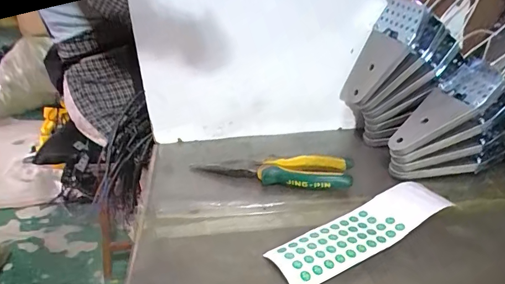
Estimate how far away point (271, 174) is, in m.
0.45
